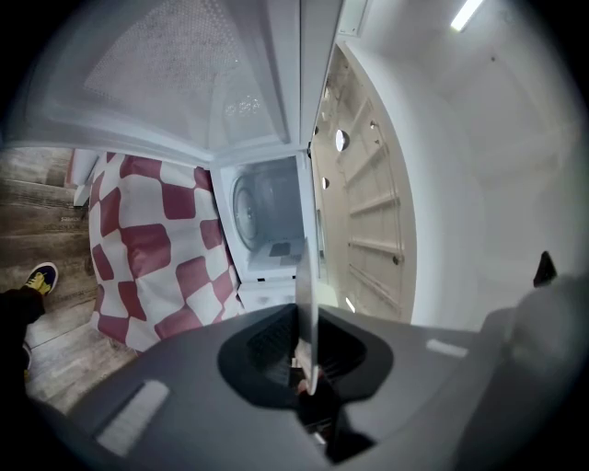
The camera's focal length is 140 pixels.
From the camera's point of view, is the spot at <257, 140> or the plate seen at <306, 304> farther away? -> the spot at <257, 140>
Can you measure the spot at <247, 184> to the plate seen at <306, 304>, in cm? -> 46.0 centimetres
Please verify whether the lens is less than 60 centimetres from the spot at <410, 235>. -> no
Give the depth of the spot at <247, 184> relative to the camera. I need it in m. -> 0.453 metres
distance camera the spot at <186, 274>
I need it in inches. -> 8.6 inches
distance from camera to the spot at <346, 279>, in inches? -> 221.3 inches
